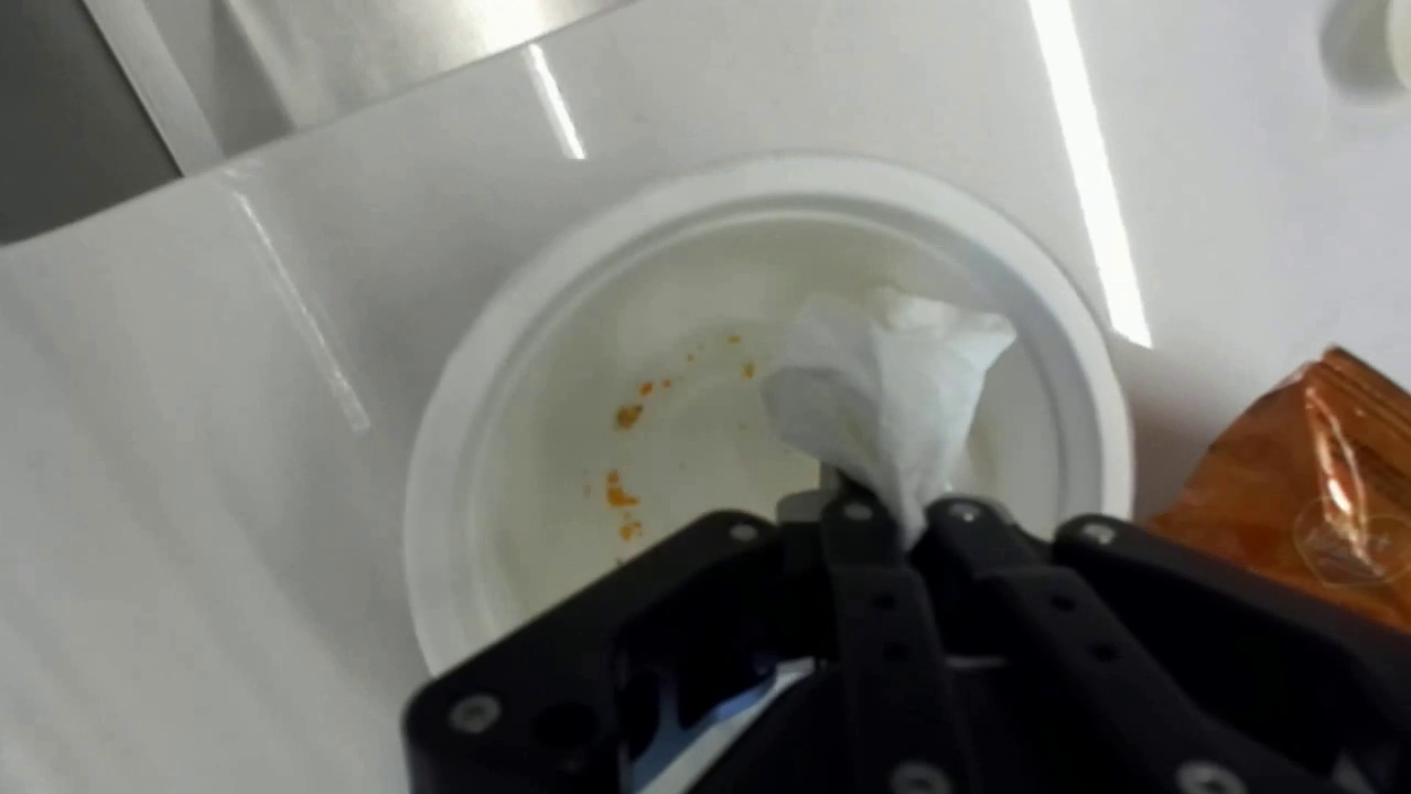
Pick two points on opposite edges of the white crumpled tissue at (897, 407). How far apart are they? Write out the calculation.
True size ≈ 3.7 cm
Opposite edges: (776, 356), (968, 438)
Apparent size = sqrt((968 - 776)^2 + (438 - 356)^2) = 209 px
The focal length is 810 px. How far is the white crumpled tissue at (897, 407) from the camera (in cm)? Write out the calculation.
Depth = focal length * true size / apparent size = 810 * 3.7 / 209 = 14.3 cm
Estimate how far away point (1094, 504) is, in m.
0.206
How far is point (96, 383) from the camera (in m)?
0.190
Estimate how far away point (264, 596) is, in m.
0.208
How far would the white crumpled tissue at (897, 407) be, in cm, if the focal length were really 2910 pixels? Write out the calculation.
Depth = focal length * true size / apparent size = 2910 * 3.7 / 209 = 51.5 cm
